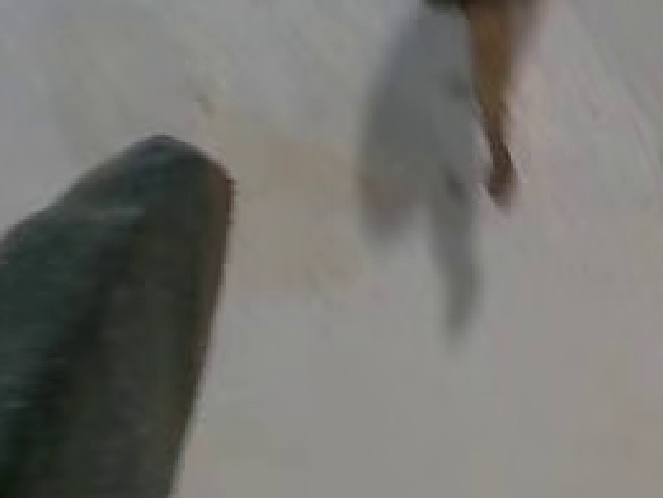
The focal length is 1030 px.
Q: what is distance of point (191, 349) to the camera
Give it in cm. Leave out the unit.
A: 9.3
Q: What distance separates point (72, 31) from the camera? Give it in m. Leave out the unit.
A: 0.250
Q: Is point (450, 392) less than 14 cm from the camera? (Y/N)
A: N
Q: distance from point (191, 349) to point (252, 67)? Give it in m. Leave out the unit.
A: 0.151
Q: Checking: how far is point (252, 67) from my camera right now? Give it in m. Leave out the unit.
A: 0.235
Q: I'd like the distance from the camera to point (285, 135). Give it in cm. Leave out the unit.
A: 24.3
